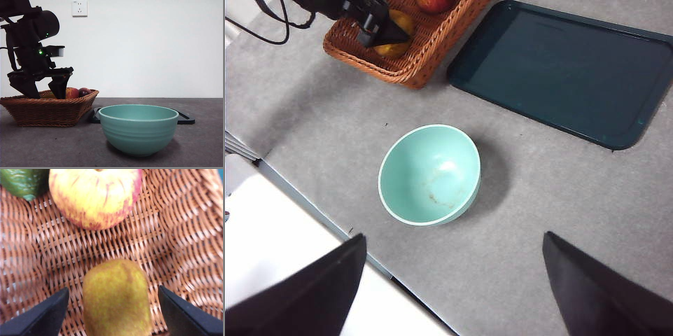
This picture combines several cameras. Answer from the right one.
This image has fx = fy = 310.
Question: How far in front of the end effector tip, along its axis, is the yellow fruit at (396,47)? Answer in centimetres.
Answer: 40.5 cm

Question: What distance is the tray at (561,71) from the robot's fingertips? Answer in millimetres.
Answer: 349 mm

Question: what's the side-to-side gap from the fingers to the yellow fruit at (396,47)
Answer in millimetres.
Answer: Left by 87 mm

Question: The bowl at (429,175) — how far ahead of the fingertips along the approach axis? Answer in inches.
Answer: 10.7 in

